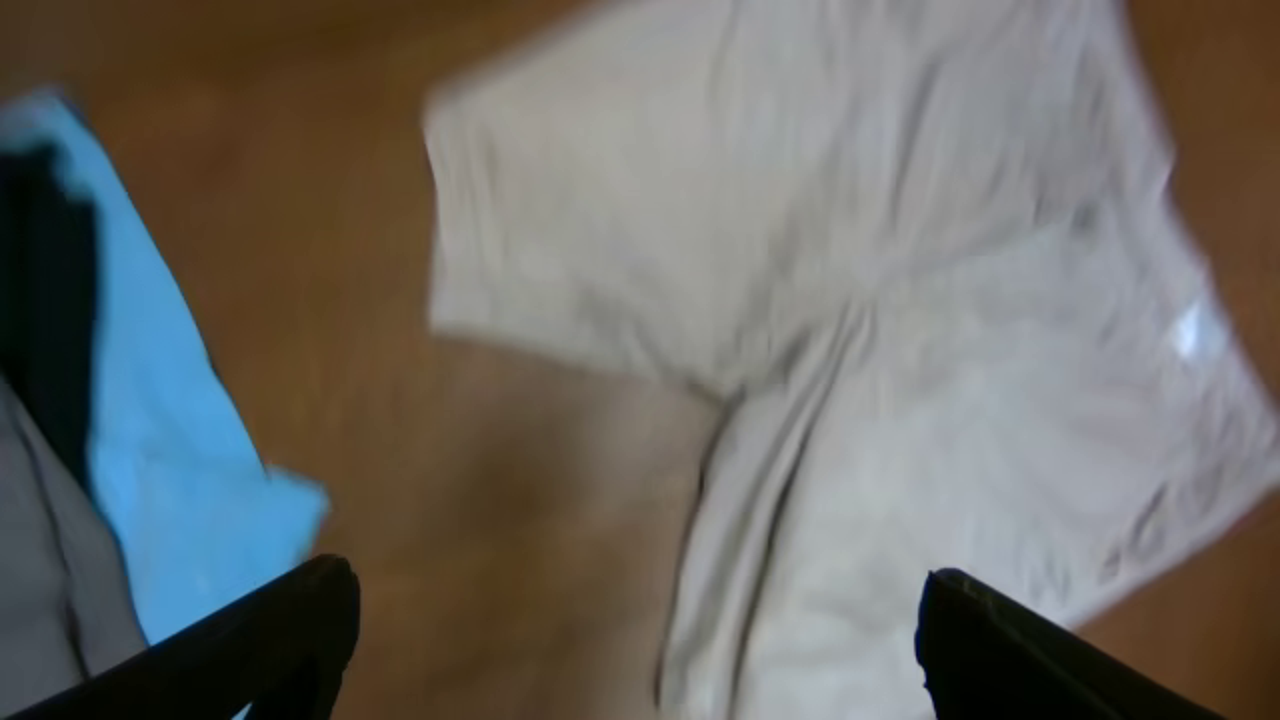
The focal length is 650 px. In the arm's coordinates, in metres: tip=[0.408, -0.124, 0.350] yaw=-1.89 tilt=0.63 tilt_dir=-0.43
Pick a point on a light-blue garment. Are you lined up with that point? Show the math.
Light-blue garment: pixel (215, 519)
Where the gripper would land if lowered vertically: (597, 498)
Error right in the picture ≈ -0.245 m
Error up in the picture ≈ -0.016 m
Picture right, in the arm's axes = (cos(yaw), sin(yaw)) = (cos(-1.89), sin(-1.89)) = (-0.314, -0.949)
Picture up, in the arm's axes = (-sin(yaw), cos(yaw)) = (0.949, -0.314)
Move = error right * picture right + error up * picture up = -0.245 * (-0.314, -0.949) + (-0.016) * (0.949, -0.314) = (0.062, 0.238) m
New position = tip + move = (0.408, -0.124) + (0.062, 0.238) = (0.470, 0.114) m
Length of the move = sqrt(0.062^2 + 0.238^2) = 0.246 m
Lined up (within 0.02 m)? 0.246 >= 0.02, so no
